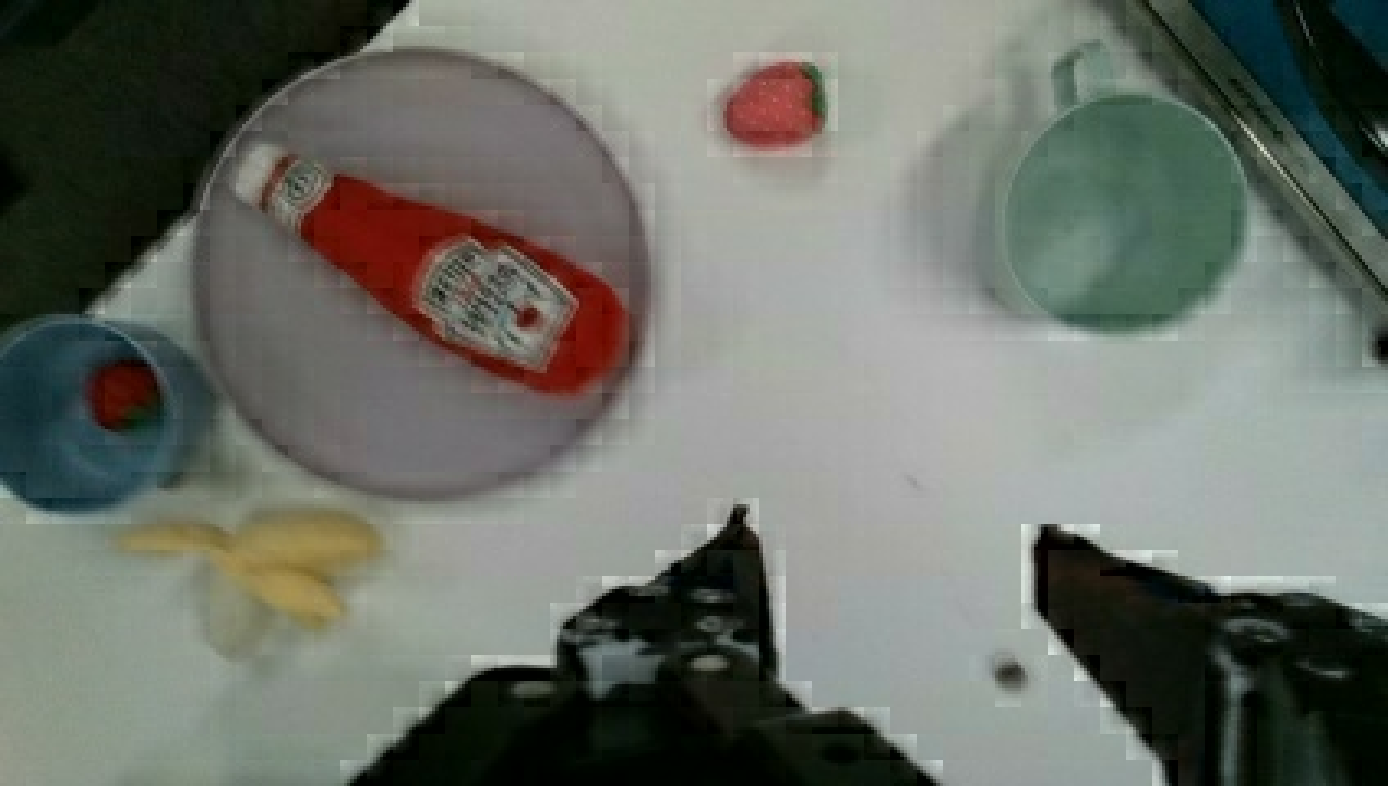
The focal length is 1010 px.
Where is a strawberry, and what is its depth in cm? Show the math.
Pixel: (774, 103)
Opposite edges: (726, 117), (812, 98)
Size in pixels = √((812 − 726)² + (117 − 98)²) = 88 px
Real size ≈ 5.3 cm
Depth = focal length × real size ÷ size in pixels = 1010 × 5.3 ÷ 88 = 60.8 cm
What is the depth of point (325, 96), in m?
0.621
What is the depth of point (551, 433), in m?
0.629
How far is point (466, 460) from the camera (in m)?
0.631
